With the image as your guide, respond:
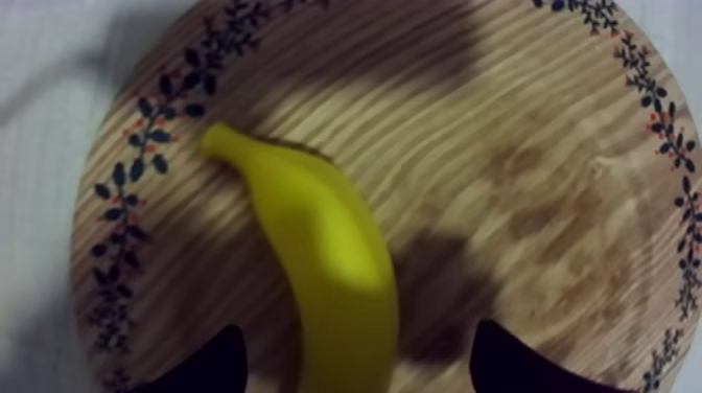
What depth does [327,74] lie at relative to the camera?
0.16 metres

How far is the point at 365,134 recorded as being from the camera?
0.530 feet

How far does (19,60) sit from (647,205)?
1.126 ft

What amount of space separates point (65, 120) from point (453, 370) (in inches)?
8.87

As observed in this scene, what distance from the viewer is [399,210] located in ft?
0.54

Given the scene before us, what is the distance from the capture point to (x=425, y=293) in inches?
6.68

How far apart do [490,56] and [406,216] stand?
7.9 centimetres

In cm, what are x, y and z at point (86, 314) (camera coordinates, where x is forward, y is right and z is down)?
(16.4, -13.2, 5.7)

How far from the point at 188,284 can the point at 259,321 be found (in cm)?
3.6

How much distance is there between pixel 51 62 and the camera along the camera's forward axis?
0.16 metres

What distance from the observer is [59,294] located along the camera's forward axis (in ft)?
0.56

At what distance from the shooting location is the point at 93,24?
0.513ft

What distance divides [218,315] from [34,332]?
12.9cm

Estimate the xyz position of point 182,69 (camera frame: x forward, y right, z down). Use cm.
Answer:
(15.4, -7.1, -5.5)

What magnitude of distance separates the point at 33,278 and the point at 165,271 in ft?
0.32

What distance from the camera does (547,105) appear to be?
0.537 ft

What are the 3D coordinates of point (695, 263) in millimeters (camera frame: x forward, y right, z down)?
(162, 192, 36)

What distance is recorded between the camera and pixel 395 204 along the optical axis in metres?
0.16
